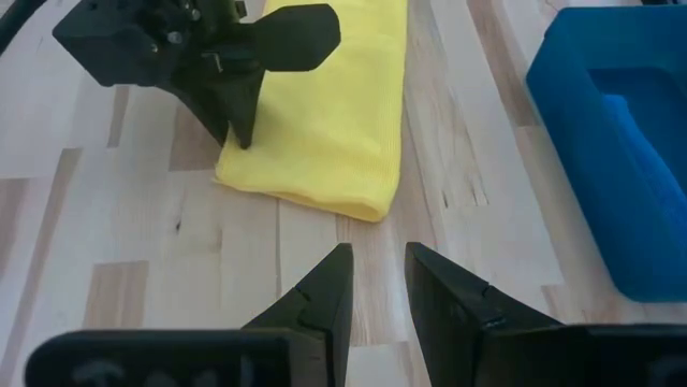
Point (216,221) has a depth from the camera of 0.27 m.
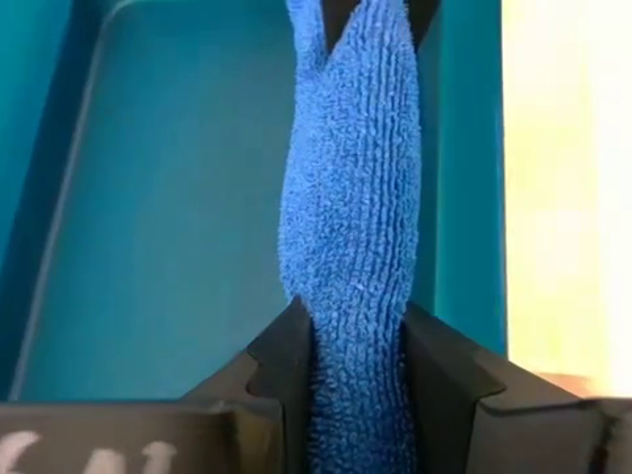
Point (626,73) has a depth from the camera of 0.15 m.
